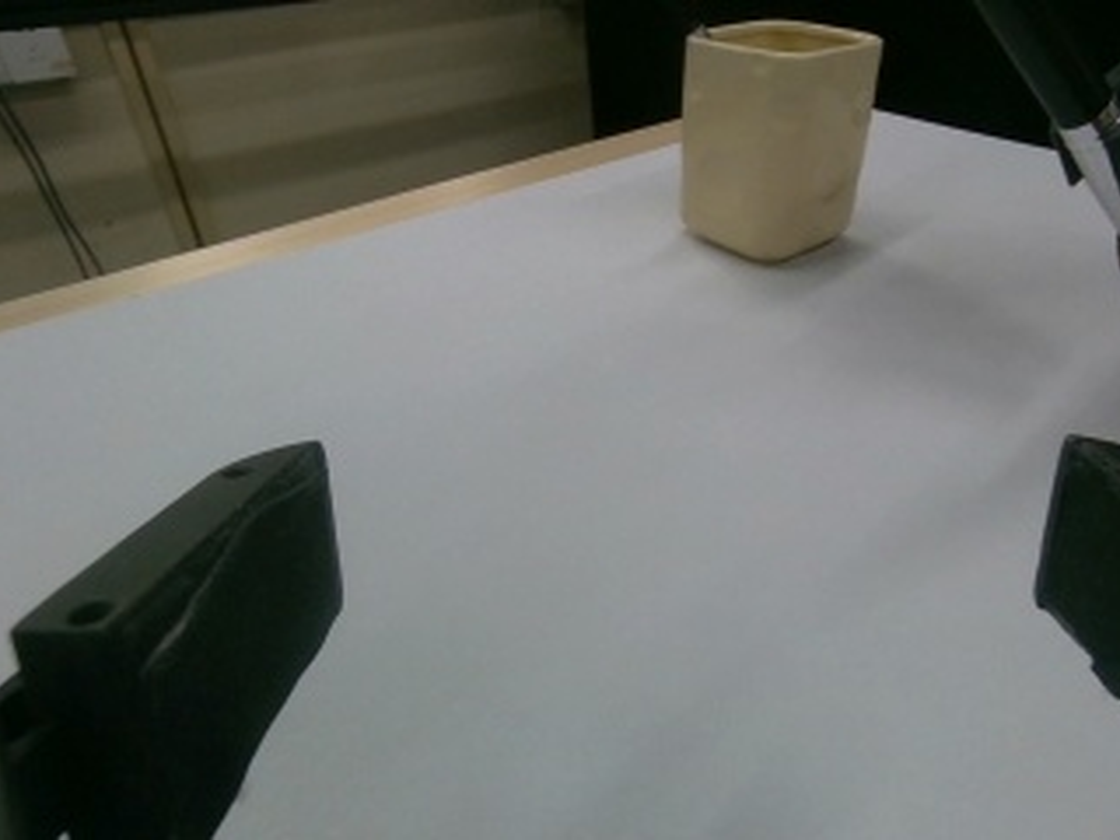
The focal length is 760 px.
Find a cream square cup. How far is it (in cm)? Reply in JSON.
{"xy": [778, 75], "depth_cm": 35.6}
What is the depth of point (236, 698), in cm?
7.2
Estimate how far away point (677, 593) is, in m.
0.234
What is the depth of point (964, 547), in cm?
24.9
